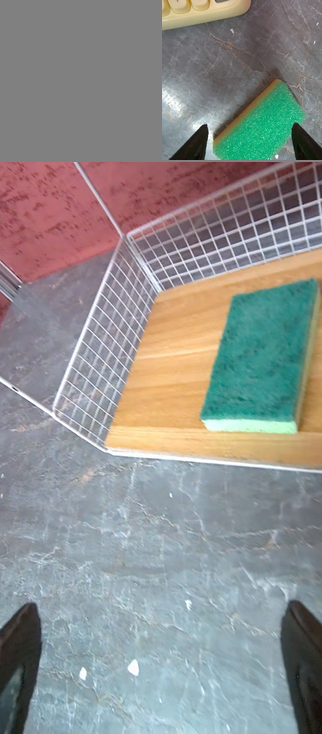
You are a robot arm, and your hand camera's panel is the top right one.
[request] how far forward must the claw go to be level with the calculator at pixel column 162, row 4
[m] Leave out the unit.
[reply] 0.052
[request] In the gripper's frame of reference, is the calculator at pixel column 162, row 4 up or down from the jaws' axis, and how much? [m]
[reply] 0.091 up
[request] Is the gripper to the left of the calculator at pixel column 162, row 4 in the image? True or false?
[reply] False.
